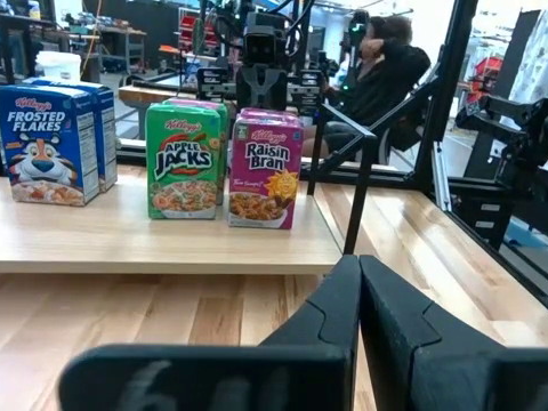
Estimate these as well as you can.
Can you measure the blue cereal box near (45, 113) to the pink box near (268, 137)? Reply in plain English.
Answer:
The segment joining the blue cereal box near (45, 113) and the pink box near (268, 137) has a length of 227mm.
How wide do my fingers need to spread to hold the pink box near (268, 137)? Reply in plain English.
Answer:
The pink box near (268, 137) measures 73mm across.
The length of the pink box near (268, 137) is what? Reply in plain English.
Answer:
Physically, the pink box near (268, 137) is about 125mm in length.
